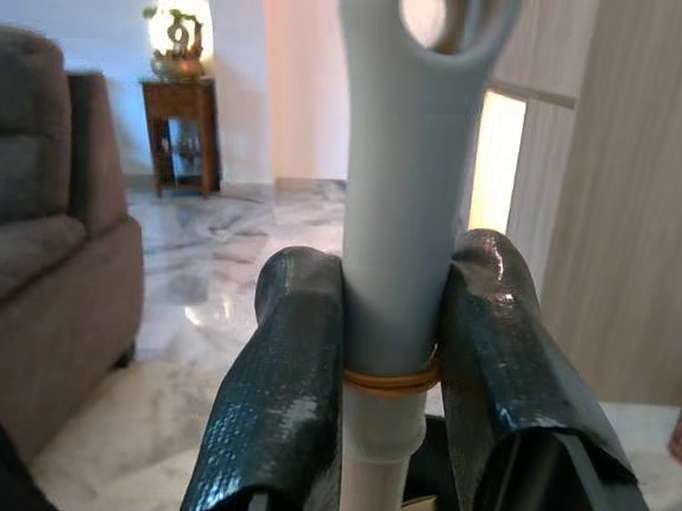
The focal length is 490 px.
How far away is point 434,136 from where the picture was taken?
0.074 metres

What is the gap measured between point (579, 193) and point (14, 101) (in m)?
1.196

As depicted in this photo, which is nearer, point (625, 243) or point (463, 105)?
point (463, 105)

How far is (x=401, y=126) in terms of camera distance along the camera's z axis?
72 mm

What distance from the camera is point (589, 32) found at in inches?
38.72

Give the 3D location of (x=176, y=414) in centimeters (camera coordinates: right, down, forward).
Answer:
(-42.2, 40.6, 125.5)

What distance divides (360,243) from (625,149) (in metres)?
1.164

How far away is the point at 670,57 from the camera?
0.964 m

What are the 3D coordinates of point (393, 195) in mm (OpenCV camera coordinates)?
(9, -10, 79)

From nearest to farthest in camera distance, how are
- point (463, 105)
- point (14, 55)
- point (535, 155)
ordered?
point (463, 105)
point (14, 55)
point (535, 155)

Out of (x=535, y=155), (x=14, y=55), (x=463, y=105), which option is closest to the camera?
(x=463, y=105)

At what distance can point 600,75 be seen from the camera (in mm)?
990

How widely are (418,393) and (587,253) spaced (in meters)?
1.190

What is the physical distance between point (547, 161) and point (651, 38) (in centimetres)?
33.6

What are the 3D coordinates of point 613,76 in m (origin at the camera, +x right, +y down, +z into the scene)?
(0.572, -0.375, 0.988)

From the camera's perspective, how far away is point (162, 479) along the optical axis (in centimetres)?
107.0

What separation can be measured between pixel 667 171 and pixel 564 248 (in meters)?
0.271

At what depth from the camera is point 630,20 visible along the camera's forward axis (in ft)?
3.108

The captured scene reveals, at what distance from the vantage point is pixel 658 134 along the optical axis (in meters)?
1.020

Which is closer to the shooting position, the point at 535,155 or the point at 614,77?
the point at 614,77

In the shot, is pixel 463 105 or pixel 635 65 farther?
pixel 635 65

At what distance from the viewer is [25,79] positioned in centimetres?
94.6

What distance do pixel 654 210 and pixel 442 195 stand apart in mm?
1226
